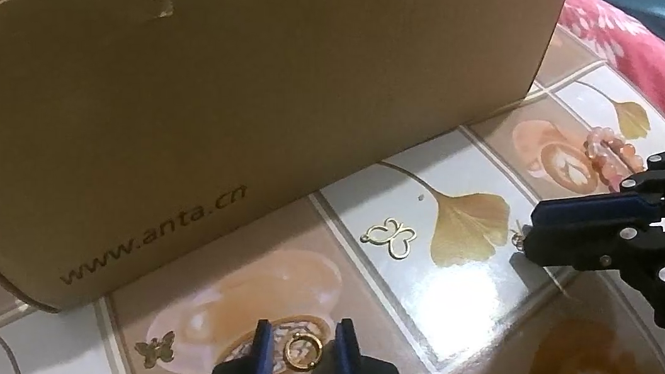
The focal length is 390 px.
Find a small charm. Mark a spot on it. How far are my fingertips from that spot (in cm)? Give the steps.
Where the fingertips would meet: pixel (306, 338), depth ≈ 13.1 cm
Small charm: pixel (395, 235), depth ≈ 15.4 cm
Ahead = object depth − fingertip depth = 15.4 − 13.1 = 2.3 cm
Right of the fingertips ≈ 3.6 cm
Down from the fingertips ≈ -3.5 cm
Total distance = √(ahead² + right² + down²) = √(2.3² + 3.6² + (-3.5)²) = 5.5 cm
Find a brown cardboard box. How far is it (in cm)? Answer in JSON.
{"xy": [126, 90], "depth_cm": 8.2}
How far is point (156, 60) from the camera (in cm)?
8.1
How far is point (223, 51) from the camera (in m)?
0.089
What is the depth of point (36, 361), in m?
0.120
